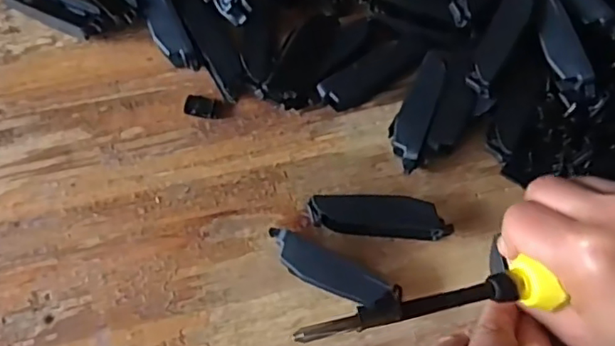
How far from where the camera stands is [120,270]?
297mm

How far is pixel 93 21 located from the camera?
33.3 centimetres

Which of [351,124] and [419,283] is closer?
[419,283]

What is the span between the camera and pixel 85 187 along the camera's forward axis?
1.037 ft

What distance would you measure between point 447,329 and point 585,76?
0.506 feet

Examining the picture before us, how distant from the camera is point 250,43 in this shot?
0.339 metres

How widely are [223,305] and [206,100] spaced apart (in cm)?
11.9

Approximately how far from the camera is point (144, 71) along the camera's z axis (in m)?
0.344

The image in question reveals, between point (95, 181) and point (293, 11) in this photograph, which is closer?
point (95, 181)

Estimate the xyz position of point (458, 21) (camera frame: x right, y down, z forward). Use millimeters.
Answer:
(88, -88, 331)

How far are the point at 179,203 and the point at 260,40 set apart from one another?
0.355 feet

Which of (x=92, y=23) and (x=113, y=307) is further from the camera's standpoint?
(x=92, y=23)

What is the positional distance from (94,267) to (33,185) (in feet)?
0.200

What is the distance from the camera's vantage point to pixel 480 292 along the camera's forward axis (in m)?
0.234

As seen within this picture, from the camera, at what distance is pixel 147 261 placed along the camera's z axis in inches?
11.79

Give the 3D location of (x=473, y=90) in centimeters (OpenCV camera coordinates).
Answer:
(9.3, -4.7, 32.0)

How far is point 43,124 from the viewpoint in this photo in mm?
329

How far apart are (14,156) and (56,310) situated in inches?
3.68

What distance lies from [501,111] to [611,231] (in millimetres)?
129

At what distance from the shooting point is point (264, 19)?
34.6 cm

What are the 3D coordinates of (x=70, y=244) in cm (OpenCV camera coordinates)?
(-12.6, 3.8, 30.3)
